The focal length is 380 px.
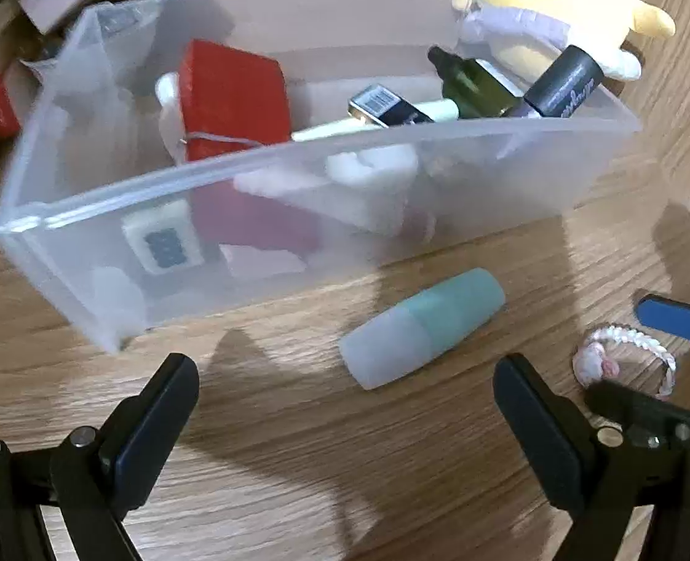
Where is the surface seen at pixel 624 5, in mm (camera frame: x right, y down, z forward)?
(231, -219, 180)

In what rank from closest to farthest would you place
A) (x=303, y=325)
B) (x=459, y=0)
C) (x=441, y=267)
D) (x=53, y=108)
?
(x=53, y=108), (x=303, y=325), (x=441, y=267), (x=459, y=0)

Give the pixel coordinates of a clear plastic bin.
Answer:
(200,200)

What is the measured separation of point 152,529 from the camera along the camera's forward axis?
9.5cm

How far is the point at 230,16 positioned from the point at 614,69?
27.5 cm

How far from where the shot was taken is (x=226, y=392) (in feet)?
0.414

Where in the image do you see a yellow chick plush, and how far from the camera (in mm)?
(561, 9), 200 mm

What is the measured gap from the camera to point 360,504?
112mm

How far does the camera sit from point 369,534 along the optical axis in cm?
10.6

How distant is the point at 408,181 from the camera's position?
113 mm

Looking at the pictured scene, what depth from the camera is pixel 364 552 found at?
103mm

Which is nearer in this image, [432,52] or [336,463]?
[336,463]

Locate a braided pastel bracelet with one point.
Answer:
(626,357)

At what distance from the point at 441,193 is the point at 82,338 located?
151 millimetres

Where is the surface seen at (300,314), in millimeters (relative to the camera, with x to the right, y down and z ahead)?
(-17, 13, 147)

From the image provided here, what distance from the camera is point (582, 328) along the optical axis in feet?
0.518

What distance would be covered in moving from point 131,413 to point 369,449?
3.13 inches

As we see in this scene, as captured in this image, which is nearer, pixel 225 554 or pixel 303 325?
pixel 225 554

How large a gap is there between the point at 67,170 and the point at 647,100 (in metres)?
0.449

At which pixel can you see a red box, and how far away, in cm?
(233, 101), 15.9 cm

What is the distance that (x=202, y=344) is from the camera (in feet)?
0.440
